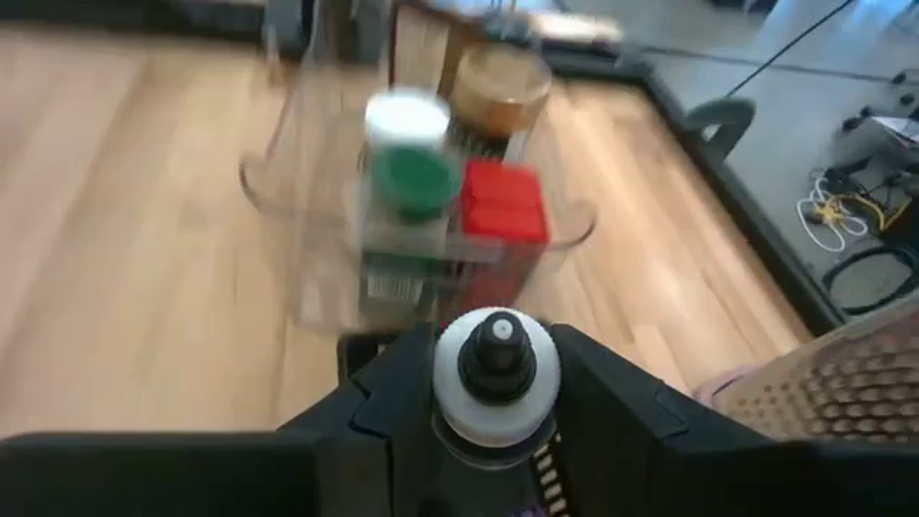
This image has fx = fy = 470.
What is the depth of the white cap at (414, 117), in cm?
25.5
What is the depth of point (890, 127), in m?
2.378
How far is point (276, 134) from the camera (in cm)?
38.3
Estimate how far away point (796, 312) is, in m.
0.373
